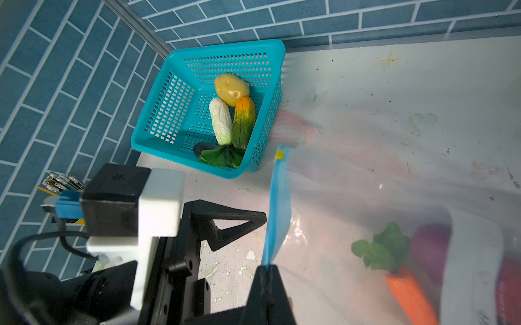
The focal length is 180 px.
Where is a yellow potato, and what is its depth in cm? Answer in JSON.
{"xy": [231, 88], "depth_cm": 41.2}
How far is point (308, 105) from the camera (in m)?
0.406
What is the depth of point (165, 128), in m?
0.510
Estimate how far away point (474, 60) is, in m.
0.307
